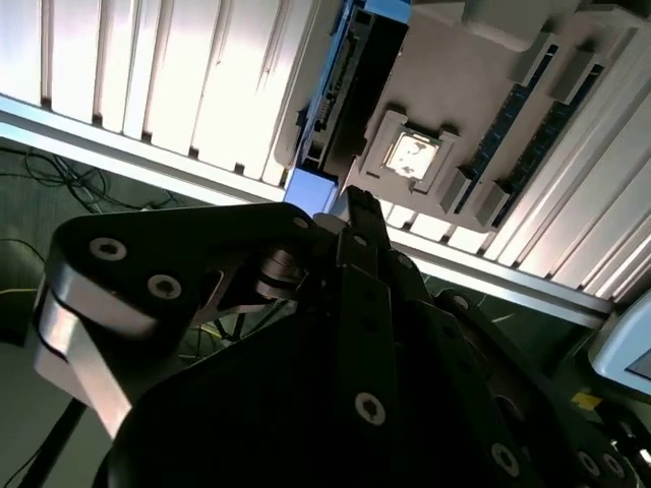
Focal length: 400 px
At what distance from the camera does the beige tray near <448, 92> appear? 305 millimeters
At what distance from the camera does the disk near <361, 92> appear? 165 millimeters
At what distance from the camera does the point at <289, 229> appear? 110 millimeters
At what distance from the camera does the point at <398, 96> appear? 306 millimeters
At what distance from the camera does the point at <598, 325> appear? 428 millimeters
